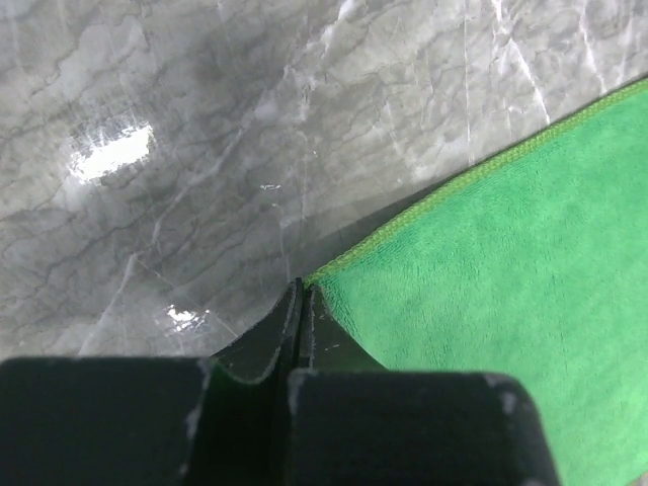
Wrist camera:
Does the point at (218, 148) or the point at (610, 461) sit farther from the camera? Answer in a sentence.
As for the point at (218, 148) and the point at (610, 461), the farther away is the point at (610, 461).

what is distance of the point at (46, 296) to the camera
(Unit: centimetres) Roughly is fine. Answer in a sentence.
The z-distance from the camera to the point at (46, 296) is 14cm.

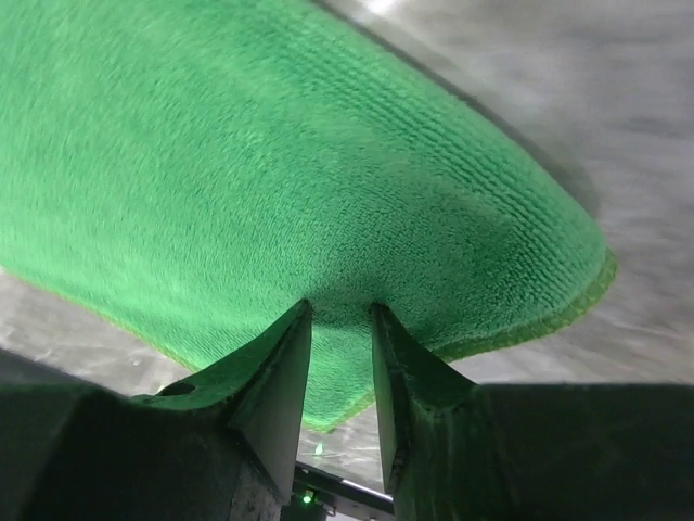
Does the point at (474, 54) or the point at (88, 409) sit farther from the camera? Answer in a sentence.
As for the point at (474, 54) and the point at (88, 409), the farther away is the point at (474, 54).

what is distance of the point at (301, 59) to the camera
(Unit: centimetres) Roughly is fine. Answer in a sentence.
The z-distance from the camera to the point at (301, 59) is 9cm.

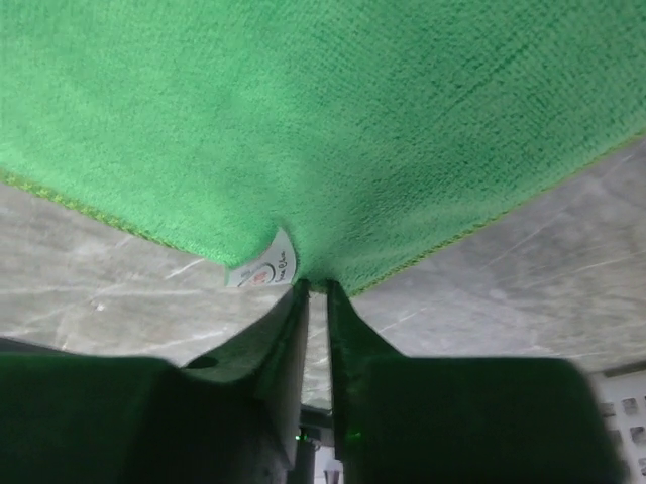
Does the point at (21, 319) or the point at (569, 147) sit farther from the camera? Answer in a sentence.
As for the point at (21, 319) and the point at (569, 147), the farther away is the point at (21, 319).

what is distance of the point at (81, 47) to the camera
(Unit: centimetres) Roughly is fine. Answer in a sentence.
The z-distance from the camera to the point at (81, 47) is 8cm.

